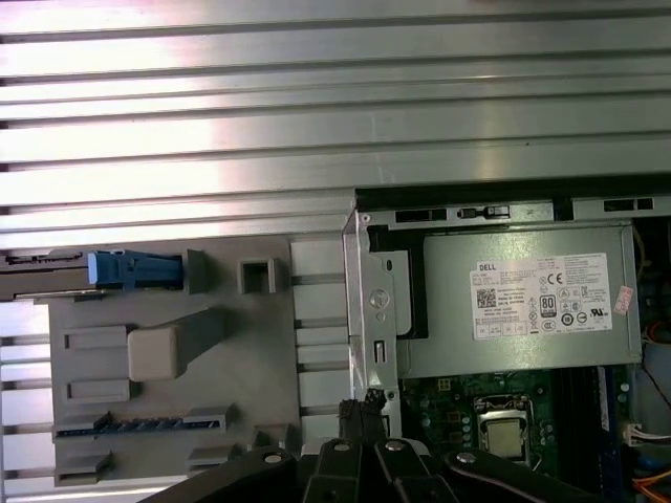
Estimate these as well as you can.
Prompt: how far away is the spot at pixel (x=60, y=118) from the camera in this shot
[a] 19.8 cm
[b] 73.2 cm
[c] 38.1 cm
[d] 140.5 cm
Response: [c] 38.1 cm

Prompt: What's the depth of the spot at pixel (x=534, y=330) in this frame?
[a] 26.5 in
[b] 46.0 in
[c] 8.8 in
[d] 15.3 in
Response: [c] 8.8 in

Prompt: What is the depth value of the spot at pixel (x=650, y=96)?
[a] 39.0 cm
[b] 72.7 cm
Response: [a] 39.0 cm

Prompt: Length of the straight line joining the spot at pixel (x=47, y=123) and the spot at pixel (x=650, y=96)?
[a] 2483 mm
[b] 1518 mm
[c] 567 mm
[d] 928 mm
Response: [c] 567 mm

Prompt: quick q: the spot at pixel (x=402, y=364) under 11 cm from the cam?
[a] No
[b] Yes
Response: [a] No

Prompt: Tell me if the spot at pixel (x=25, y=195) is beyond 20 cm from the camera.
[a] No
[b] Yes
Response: [b] Yes

